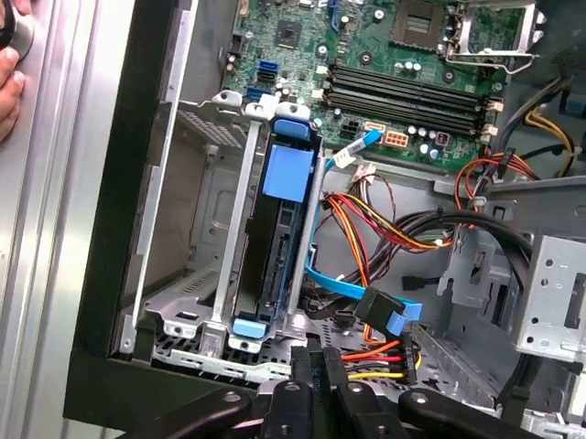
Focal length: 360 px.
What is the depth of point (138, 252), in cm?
17.8
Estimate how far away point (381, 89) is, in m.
0.31
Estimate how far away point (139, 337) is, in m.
0.18
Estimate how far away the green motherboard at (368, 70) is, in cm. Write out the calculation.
Physical span ≈ 23.8 cm
Edges: (232, 44), (499, 95)
Span in pixels = √((499 - 232)² + (95 - 44)²) = 272 px
Distance = focal length × physical span / span in pixels = 360 × 23.8 / 272 = 31.5 cm
